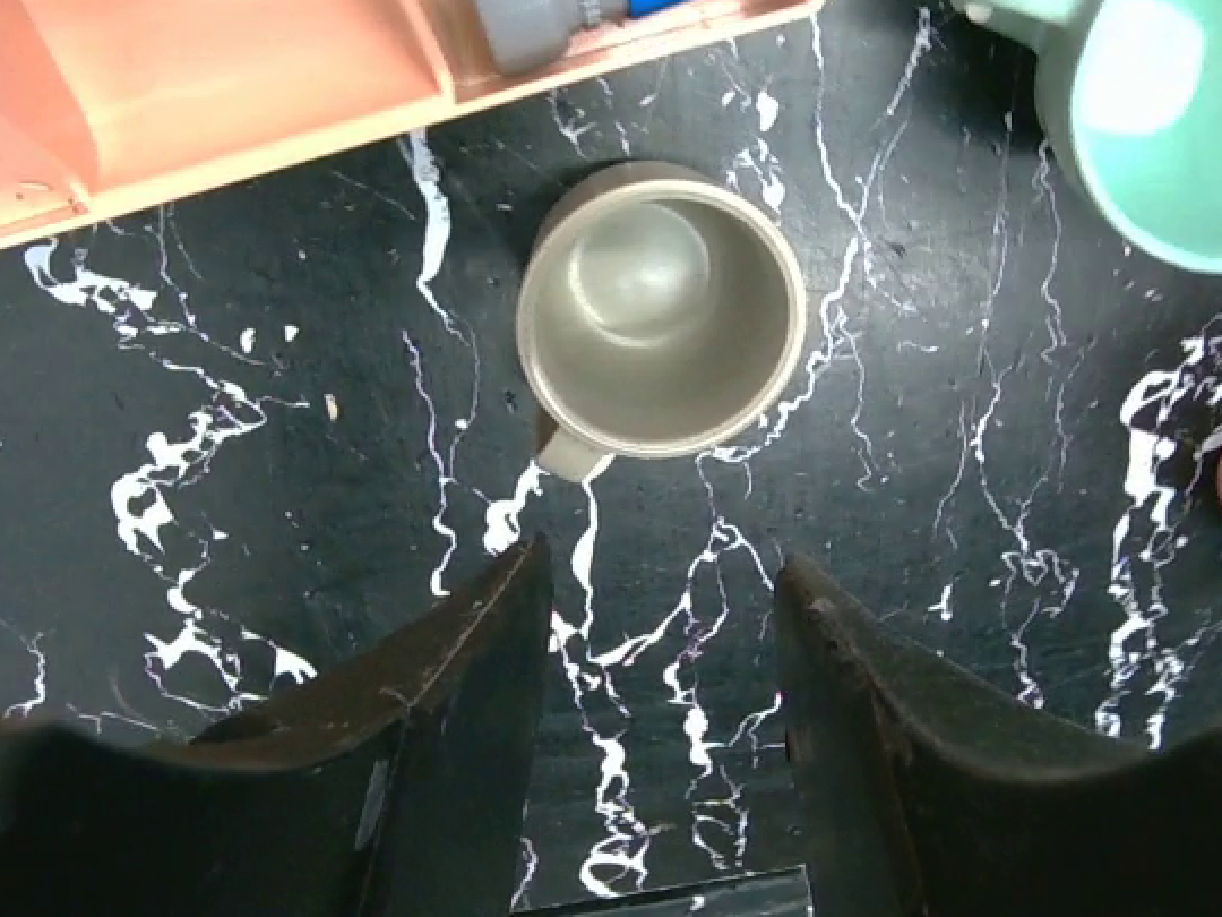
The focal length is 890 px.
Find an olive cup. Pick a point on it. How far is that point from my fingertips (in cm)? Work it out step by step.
Where the fingertips would meet: at (658, 555), depth ≈ 14.9 cm
Olive cup: at (664, 311), depth ≈ 25.1 cm
Forward = object depth - fingertip depth = 25.1 - 14.9 = 10.2 cm
Right of the fingertips ≈ 0.0 cm
Down from the fingertips ≈ -5.6 cm
Straight-line distance = sqrt(forward^2 + right^2 + down^2) = sqrt(10.2^2 + 0.0^2 + (-5.6)^2) = 11.6 cm
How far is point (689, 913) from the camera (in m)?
0.382
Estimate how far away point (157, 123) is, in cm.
19.3
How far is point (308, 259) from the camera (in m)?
0.236
